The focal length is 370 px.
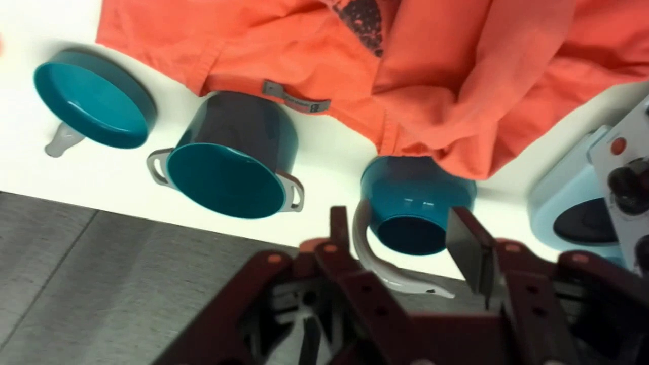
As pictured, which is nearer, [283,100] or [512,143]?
[512,143]

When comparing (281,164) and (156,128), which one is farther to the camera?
(156,128)

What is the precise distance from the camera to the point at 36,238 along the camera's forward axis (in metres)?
0.862

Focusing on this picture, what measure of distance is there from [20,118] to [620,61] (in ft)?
2.013

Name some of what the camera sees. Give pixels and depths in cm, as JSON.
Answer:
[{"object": "blue kettle", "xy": [405, 190], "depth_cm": 36.1}]

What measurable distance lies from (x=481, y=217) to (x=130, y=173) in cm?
47.6

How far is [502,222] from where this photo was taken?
0.461m

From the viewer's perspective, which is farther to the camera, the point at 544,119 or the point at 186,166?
the point at 186,166

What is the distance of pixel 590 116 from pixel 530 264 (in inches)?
10.67

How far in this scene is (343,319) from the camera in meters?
0.099

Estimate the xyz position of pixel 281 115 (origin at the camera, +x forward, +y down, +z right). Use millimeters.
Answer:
(365, -67, -44)

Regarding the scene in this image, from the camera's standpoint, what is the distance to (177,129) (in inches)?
16.95

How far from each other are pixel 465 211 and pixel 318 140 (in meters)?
0.262

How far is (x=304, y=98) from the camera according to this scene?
349mm

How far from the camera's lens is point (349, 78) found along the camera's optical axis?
1.068 feet

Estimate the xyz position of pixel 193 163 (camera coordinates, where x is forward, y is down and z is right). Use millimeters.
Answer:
(383, -21, -136)

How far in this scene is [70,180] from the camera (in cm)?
57.4

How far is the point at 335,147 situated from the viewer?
406 millimetres
